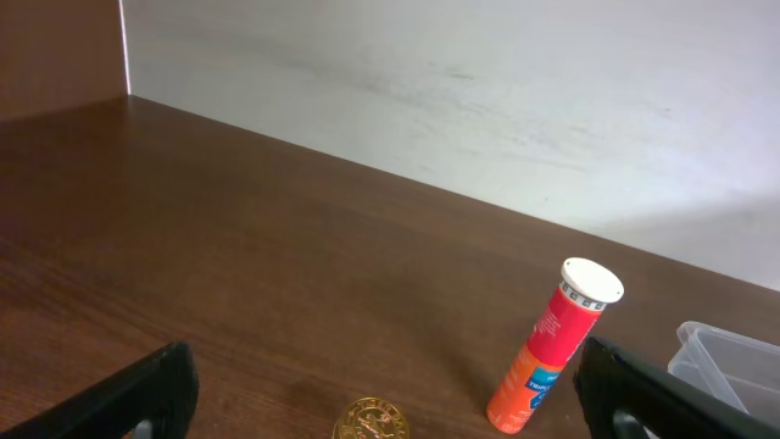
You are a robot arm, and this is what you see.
Q1. If this image had been mistakenly mirrored left-to-right, on which side of the white cap located at (591, 279) would the gold lid appear, left or right?
A1. right

Q2. Suppose the gold lid leans over sideways onto the white cap located at (591, 279). Which side of the gold lid should be propped, right or left, camera's view?
A2. right

Q3. If this photo were rotated 180 degrees, which would then sit nearer the top edge, the white cap located at (591, 279) or the gold lid?
A3. the gold lid

